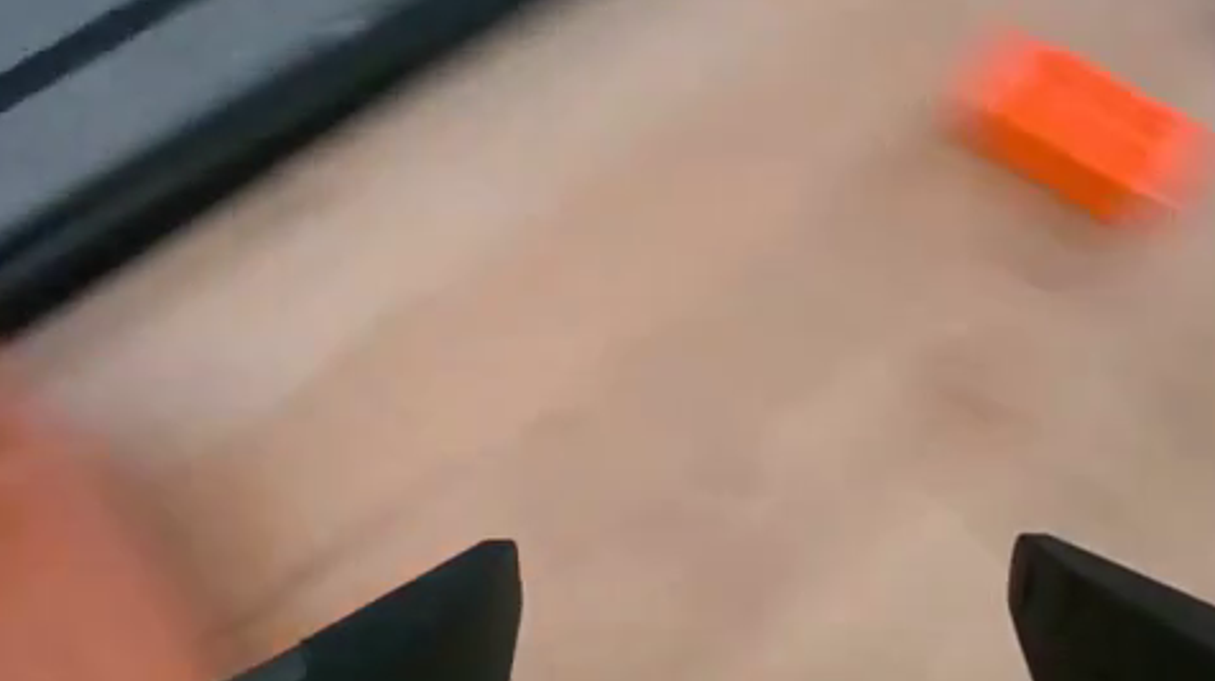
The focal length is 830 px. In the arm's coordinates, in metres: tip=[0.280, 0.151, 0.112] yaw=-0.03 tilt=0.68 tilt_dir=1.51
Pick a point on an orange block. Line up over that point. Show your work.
Orange block: at (1052, 118)
Going straight down, the gripper lands at: (716, 651)
Gap right in the image ≈ 0.103 m
Gap up in the image ≈ 0.155 m
Image right, in the arm's axes = (cos(yaw), sin(yaw)) = (cos(-0.03), sin(-0.03)) = (1.000, -0.030)
Image up, in the arm's axes = (-sin(yaw), cos(yaw)) = (0.030, 1.000)
Move = gap right × image right + gap up × image up = 0.103 × (1.000, -0.030) + 0.155 × (0.030, 1.000) = (0.108, 0.152) m
Target = tip + move = (0.280, 0.151) + (0.108, 0.152) = (0.388, 0.303) m
Length of the move = √(0.108² + 0.152²) = 0.186 m
Lined up already (within 0.02 m)? 0.186 ≥ 0.02, so no
